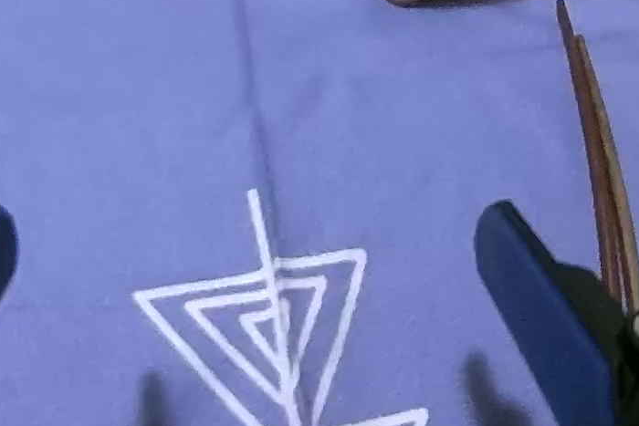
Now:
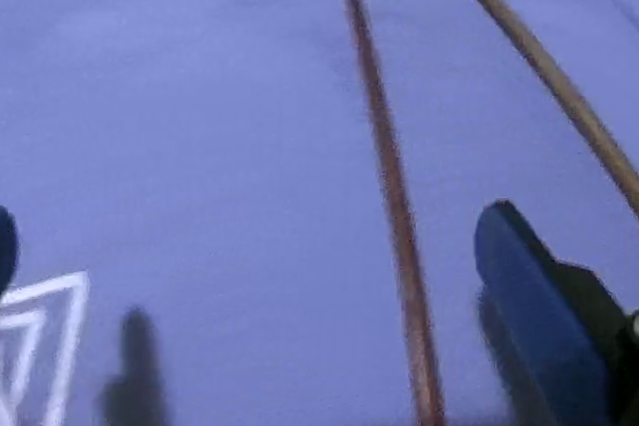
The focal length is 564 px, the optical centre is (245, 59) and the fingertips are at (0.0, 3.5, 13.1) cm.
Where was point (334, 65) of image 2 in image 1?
[558, 119]
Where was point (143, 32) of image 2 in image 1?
[409, 59]
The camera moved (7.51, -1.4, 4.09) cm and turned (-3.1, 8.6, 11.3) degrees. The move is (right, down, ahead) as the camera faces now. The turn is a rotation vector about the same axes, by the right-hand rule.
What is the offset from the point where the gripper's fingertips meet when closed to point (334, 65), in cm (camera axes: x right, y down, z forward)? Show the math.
Match in image 1: (558, 119)
Lens distortion: too large to triangulate
Estimated depth ≈ 20.0 cm
Right of the camera = (x - centre x) * depth / focal length = (334 - 245) * 20.0 / 564 = 3.2 cm
Down from the camera = (y - centre y) * depth / focal length = (65 - 59) * 20.0 / 564 = 0.2 cm
Offset = (right, down, depth) - fingertips = (3.2, 0.2, 20.0) - (0.0, 3.5, 13.1) = (3.2, -3.3, 6.9) cm
Between the fingers? no
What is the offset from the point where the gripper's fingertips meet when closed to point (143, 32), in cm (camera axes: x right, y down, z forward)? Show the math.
Match in image 1: (409, 59)
Lens distortion: small
Without the rotation = (409, 59) rotated by (3.1, -8.6, -11.3) degrees = (315, 6)
Parallax in x = 315 - 143 = 172 px
Pixels from centre = 315 - 245 = 70 px
Depth = (focal length * move right - pixels from centre * move ahead) / parallax = (564 * 7.51 - 70 * 4.09) / 172 = (4235.64 - 286.3) / 172 = 3949.34 / 172 = 23.0 cm
Right of the camera = (x - centre x) * depth / focal length = (143 - 245) * 23.0 / 564 = -4.2 cm
Down from the camera = (y - centre y) * depth / focal length = (32 - 59) * 23.0 / 564 = -1.1 cm
Offset = (right, down, depth) - fingertips = (-4.2, -1.1, 23.0) - (0.0, 3.5, 13.1) = (-4.2, -4.6, 9.9) cm
Between the fingers? no
